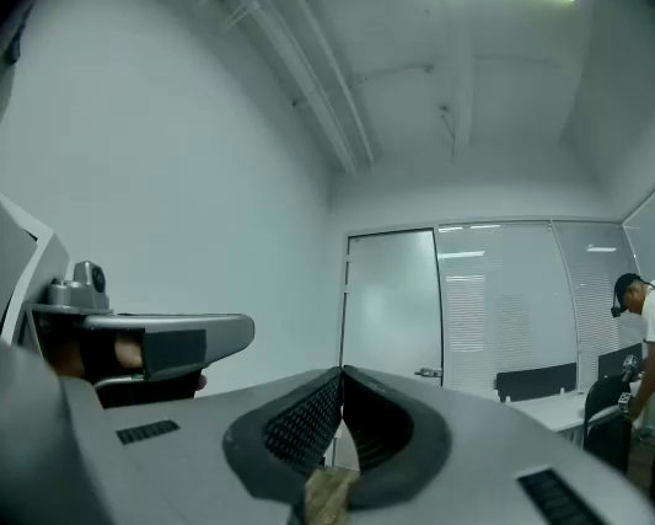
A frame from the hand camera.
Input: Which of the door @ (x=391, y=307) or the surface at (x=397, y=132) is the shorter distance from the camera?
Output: the door @ (x=391, y=307)
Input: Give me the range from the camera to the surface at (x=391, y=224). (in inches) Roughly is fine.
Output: 72 inches
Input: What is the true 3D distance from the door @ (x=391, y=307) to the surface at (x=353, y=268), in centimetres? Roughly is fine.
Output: 55 centimetres
